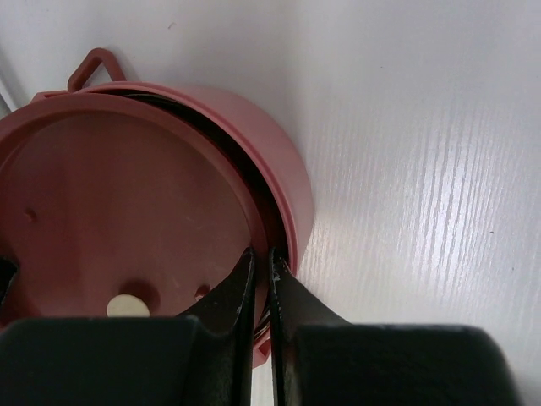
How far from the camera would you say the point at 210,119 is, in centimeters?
13.4 centimeters.

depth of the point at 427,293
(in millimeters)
195 millimeters.

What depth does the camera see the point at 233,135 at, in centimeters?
12.7 centimeters.

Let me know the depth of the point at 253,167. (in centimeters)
13.7 centimeters.

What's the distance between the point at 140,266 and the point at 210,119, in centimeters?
7.7 centimeters.

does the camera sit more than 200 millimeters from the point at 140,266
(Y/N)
N.

